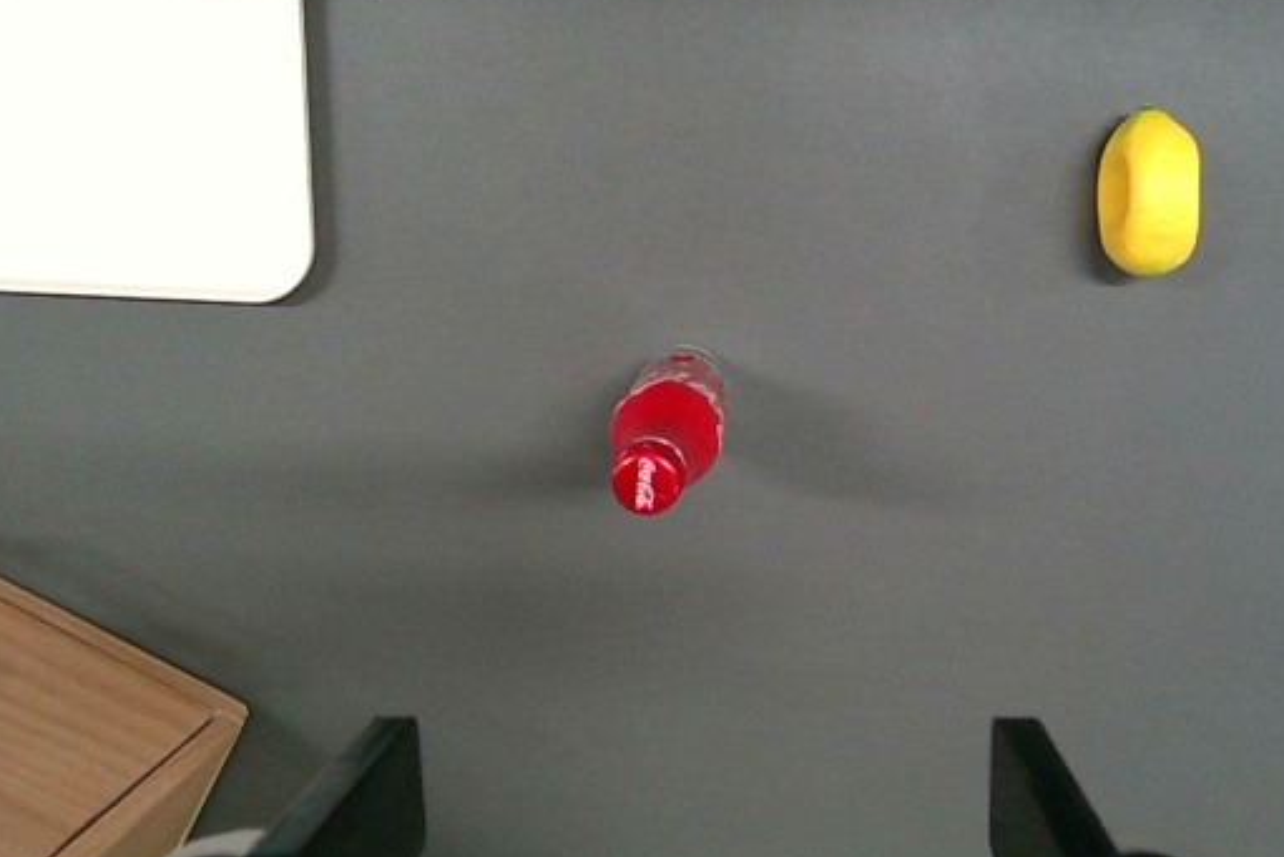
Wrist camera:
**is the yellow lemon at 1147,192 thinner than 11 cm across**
Yes.

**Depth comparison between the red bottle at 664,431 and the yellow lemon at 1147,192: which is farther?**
yellow lemon

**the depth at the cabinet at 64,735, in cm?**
51

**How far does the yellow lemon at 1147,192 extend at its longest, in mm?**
87

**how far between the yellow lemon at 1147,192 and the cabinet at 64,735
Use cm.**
63

